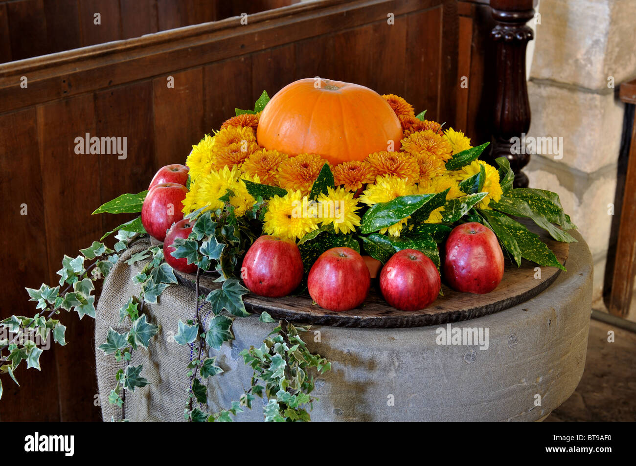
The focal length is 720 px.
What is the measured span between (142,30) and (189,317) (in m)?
1.73

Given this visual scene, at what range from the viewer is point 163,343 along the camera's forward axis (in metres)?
1.29

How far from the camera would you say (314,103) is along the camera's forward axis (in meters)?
1.34

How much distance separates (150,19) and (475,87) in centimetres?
122

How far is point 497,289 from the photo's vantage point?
125 centimetres

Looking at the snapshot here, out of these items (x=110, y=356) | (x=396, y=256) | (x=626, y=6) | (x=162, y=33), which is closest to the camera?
(x=396, y=256)

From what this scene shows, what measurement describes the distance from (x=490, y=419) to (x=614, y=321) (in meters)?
1.51

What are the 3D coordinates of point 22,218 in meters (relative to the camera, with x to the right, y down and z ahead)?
(-0.64, -0.03, 1.56)

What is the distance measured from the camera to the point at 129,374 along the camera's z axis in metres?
1.27

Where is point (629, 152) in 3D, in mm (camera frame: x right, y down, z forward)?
(1046, -269, 2398)

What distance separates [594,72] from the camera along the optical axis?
2.29m

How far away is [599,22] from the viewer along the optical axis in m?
2.24

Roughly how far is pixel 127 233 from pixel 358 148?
539mm

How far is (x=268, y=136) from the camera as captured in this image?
137 centimetres

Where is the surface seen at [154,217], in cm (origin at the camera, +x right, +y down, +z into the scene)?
(-31, -3, 137)

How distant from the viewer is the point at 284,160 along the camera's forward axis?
131 cm

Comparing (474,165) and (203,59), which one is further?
(203,59)

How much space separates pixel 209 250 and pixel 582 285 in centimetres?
68

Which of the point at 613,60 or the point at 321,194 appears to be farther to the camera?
the point at 613,60

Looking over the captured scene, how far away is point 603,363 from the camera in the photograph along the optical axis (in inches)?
91.5

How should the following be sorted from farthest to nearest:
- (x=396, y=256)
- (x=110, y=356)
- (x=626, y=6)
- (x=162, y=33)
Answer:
1. (x=626, y=6)
2. (x=162, y=33)
3. (x=110, y=356)
4. (x=396, y=256)

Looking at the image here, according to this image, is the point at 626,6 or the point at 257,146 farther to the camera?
the point at 626,6

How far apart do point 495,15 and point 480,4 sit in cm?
23
